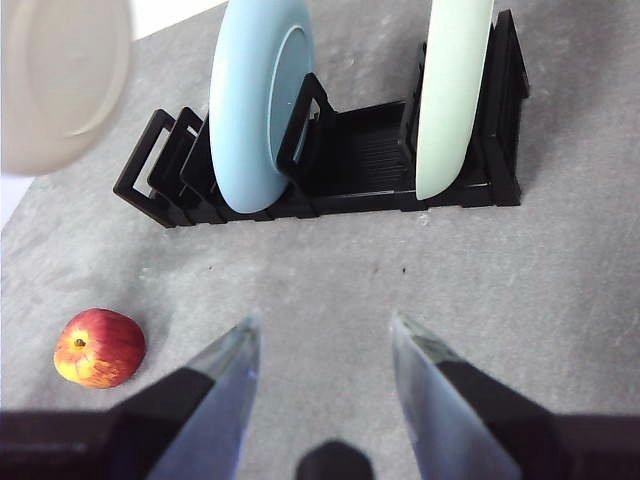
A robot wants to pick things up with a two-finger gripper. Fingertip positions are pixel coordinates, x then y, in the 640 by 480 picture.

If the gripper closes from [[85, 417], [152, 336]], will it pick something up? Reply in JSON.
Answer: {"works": false, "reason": "slips"}

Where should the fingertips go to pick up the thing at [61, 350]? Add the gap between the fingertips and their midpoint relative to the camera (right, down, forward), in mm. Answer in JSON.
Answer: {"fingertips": [[89, 398], [115, 306]], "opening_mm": 89, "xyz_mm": [-212, 105, 429]}

